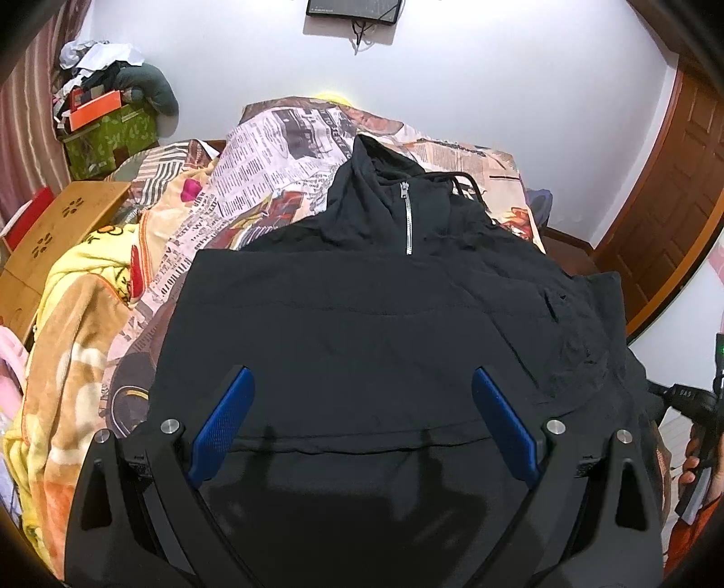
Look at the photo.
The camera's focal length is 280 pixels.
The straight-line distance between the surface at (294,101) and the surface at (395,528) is 740 mm.
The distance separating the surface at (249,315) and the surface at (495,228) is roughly 297 mm.
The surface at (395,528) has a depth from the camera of 126 mm.
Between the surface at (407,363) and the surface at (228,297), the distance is 187 mm.
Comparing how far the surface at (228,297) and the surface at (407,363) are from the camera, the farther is the surface at (228,297).
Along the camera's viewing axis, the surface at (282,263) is 289 mm out.
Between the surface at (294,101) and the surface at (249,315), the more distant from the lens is the surface at (294,101).
